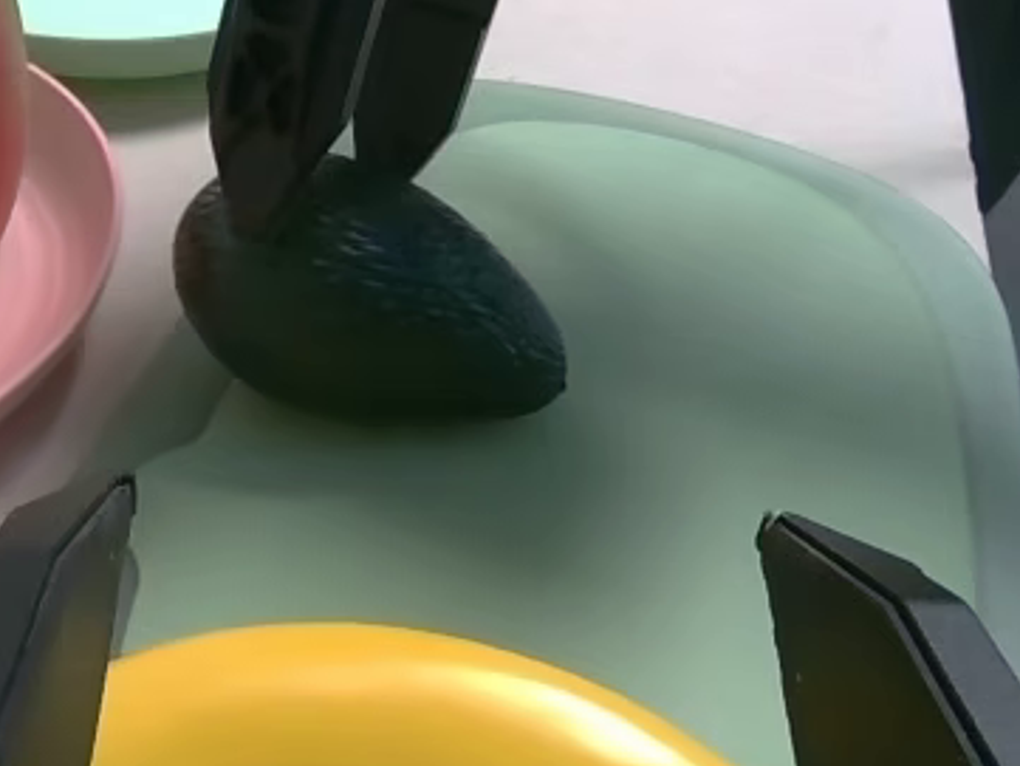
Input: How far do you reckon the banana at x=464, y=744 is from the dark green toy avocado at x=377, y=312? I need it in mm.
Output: Approx. 95 mm
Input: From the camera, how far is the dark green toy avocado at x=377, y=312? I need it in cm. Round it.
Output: Approx. 23 cm
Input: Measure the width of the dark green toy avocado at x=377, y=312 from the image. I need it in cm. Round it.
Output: Approx. 5 cm
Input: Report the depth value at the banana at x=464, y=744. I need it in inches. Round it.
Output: Approx. 7 in
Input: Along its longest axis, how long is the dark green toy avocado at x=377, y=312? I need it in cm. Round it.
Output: Approx. 8 cm
